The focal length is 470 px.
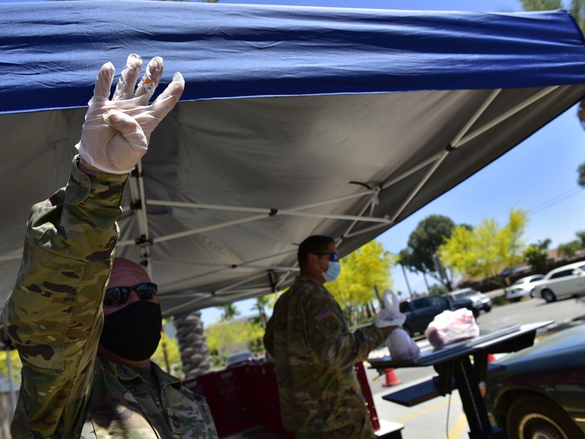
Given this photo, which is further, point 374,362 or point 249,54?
point 374,362

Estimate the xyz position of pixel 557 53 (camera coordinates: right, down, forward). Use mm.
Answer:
(1322, -829, 2314)

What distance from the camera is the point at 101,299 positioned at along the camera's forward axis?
1.11 metres

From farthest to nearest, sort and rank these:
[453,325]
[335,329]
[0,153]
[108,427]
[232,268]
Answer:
[232,268], [453,325], [335,329], [0,153], [108,427]

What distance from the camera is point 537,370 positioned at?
370cm

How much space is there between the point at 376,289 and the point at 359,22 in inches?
711

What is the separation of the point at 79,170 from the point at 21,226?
2.47 m

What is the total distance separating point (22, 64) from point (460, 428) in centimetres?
572

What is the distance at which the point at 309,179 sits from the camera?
11.3 feet

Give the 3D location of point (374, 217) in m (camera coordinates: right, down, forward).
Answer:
(0.77, -0.02, 4.38)

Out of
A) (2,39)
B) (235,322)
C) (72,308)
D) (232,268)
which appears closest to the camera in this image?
(72,308)

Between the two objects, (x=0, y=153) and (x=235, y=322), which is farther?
(x=235, y=322)

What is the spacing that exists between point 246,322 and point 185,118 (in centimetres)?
3583

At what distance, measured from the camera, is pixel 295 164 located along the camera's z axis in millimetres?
3182

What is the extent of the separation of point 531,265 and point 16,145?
138 ft

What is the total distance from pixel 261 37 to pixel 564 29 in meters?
1.67

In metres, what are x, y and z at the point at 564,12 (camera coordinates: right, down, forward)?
(1.47, -1.12, 2.50)

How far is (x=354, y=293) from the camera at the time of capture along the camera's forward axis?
23300 millimetres

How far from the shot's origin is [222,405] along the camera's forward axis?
5.67 metres

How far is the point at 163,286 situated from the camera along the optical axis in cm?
537

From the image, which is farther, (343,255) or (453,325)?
(343,255)

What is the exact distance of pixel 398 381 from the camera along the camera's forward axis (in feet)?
34.1

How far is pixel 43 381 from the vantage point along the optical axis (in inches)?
43.9
